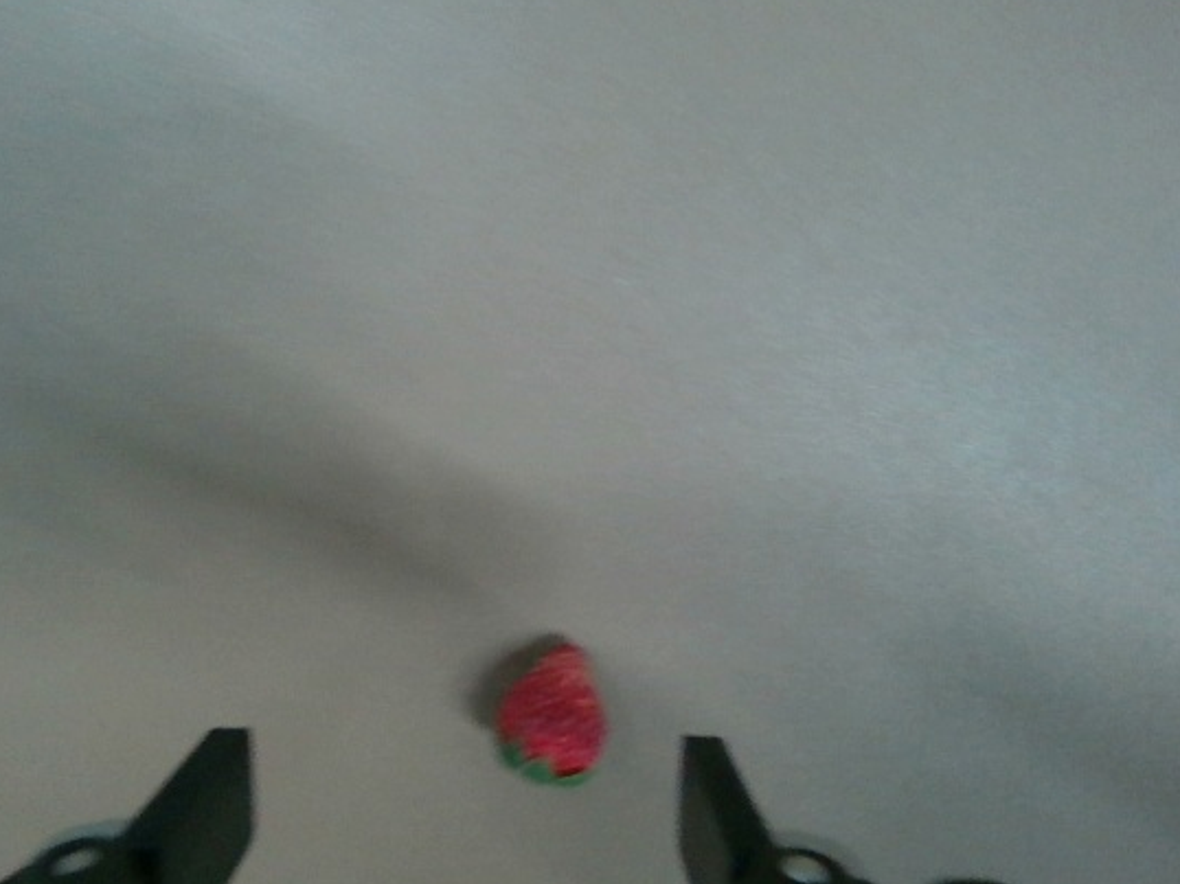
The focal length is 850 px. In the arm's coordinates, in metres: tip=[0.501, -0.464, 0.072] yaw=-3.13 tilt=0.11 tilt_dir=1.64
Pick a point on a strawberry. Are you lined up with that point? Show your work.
Strawberry: at (549, 714)
Where the gripper would land: (481, 637)
Gap right in the picture ≈ 0.019 m
Gap up in the picture ≈ -0.015 m
Picture right, in the arm's axes = (cos(yaw), sin(yaw)) = (cos(-3.13), sin(-3.13)) = (-1.000, -0.012)
Picture up, in the arm's axes = (-sin(yaw), cos(yaw)) = (0.012, -1.000)
Move = gap right * picture right + gap up * picture up = 0.019 * (-1.000, -0.012) + (-0.015) * (0.012, -1.000) = (-0.019, 0.015) m
Target = tip + move = (0.501, -0.464) + (-0.019, 0.015) = (0.482, -0.449) m
Length of the move = sqrt((-0.019)^2 + 0.015^2) = 0.024 m
Lined up (within 0.02 m)? 0.024 >= 0.02, so no
